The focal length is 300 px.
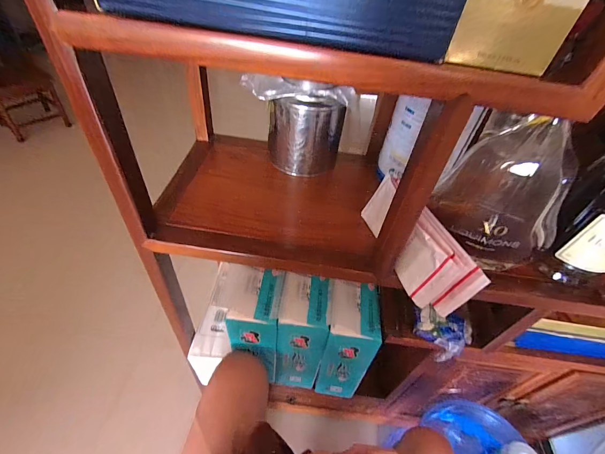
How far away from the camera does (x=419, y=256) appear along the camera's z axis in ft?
1.175

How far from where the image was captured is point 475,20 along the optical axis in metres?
0.206

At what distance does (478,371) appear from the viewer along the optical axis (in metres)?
0.566

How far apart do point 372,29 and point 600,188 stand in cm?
32.5

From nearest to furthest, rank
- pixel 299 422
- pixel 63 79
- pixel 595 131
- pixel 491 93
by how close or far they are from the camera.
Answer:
pixel 491 93 → pixel 63 79 → pixel 595 131 → pixel 299 422

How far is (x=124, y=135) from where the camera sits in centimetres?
31.7

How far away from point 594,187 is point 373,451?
40.1cm

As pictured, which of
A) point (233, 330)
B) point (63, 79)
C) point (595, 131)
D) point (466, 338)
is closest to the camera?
point (63, 79)

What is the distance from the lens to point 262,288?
0.537m

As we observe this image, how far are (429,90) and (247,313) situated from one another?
411 mm

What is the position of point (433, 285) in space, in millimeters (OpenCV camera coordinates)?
(148, 66, 344)

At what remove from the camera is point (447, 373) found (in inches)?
23.53

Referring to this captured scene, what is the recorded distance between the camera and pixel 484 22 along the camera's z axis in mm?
206

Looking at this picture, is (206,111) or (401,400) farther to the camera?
(401,400)

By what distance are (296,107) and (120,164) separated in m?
0.259

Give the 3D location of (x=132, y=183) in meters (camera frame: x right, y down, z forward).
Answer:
(-0.193, -0.049, 0.346)

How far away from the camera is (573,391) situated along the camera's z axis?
0.590 meters

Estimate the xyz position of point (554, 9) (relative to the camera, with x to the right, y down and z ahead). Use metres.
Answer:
(0.161, -0.139, 0.195)

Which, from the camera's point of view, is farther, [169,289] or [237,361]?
[237,361]

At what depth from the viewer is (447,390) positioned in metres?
0.645

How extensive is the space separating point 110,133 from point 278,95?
0.230 metres

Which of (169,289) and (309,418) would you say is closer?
(169,289)

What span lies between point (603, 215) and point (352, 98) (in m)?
0.338
